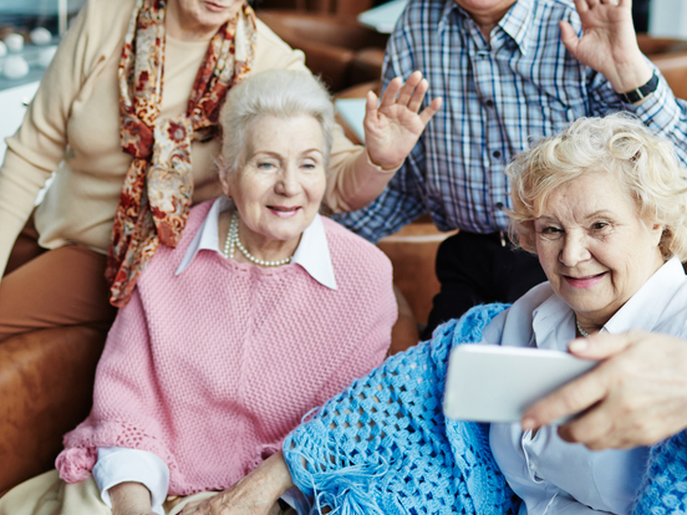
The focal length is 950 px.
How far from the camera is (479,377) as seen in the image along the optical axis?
2.96ft

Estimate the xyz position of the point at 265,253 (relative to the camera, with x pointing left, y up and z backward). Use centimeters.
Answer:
(14, 1, -179)

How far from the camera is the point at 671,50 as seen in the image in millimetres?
4656

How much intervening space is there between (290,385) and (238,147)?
44cm

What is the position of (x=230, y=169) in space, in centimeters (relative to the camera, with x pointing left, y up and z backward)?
(21, 16, -178)

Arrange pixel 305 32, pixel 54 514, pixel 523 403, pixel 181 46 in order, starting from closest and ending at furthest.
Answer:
pixel 523 403
pixel 54 514
pixel 181 46
pixel 305 32

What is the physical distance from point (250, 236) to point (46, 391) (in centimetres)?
50

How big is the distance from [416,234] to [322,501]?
1157 millimetres

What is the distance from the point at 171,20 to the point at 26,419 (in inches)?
34.1

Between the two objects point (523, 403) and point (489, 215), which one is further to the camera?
point (489, 215)

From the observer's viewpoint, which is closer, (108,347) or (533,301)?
(533,301)

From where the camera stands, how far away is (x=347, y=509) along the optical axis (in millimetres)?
1480

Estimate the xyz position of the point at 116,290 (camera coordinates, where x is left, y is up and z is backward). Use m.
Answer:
(0.44, -0.06, -1.88)

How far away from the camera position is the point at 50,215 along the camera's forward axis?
223 centimetres

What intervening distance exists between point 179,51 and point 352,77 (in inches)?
98.3

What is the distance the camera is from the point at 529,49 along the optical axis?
6.41 feet

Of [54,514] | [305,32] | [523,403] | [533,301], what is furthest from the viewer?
[305,32]

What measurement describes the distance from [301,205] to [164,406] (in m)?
0.45

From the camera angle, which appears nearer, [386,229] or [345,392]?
[345,392]

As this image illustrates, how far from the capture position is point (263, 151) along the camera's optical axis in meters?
1.71

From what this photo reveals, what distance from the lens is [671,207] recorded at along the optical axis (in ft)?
4.19

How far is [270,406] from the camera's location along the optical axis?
5.69 feet

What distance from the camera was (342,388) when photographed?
1741 mm
